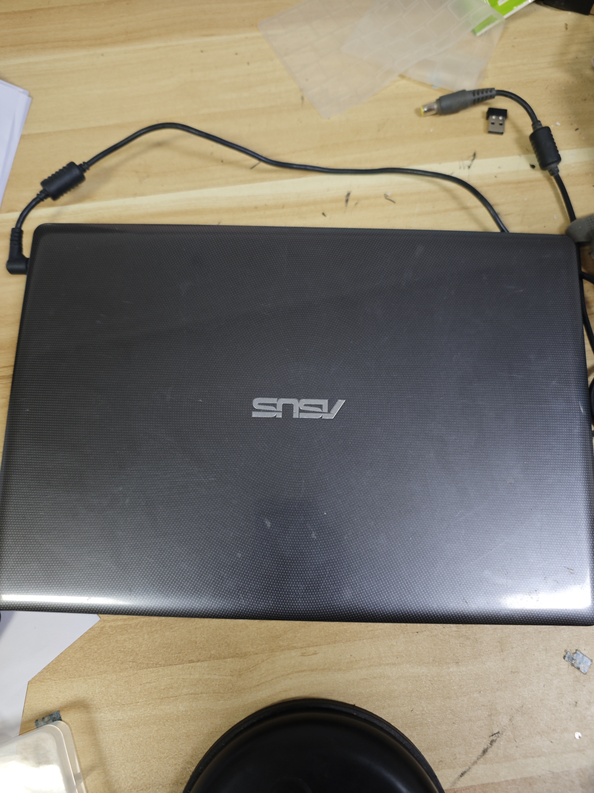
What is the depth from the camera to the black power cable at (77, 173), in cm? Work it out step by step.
Edge pixels: (9, 243), (491, 202)
True size across the view ≈ 33.4 cm
Apparent size = √((491 - 9)² + (243 - 202)²) = 484 px
Focal length ≈ 530 px
Distance from the camera = focal length · true size / apparent size = 530 · 33.4 / 484 = 36.6 cm
